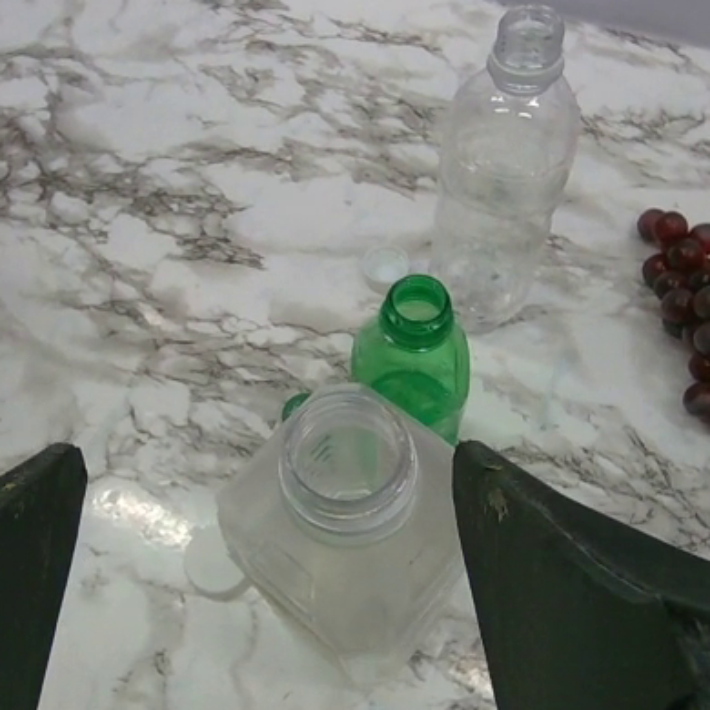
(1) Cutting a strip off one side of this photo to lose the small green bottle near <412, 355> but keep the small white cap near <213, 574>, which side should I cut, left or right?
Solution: right
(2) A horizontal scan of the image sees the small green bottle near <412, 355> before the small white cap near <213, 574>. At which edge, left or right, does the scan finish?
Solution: left
